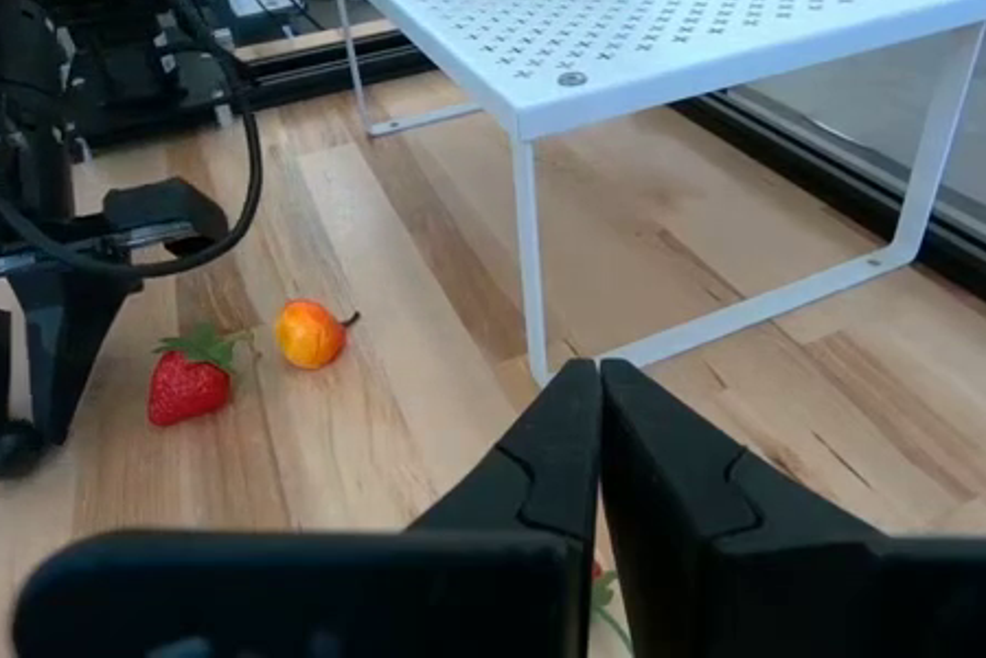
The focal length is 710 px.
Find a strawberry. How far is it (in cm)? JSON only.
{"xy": [191, 380], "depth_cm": 30.2}
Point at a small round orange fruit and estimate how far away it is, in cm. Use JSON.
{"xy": [307, 327], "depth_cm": 32.6}
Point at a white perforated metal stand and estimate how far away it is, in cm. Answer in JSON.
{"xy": [610, 25], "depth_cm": 28.4}
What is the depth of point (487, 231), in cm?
42.0
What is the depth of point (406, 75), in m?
0.634
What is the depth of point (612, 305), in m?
0.359
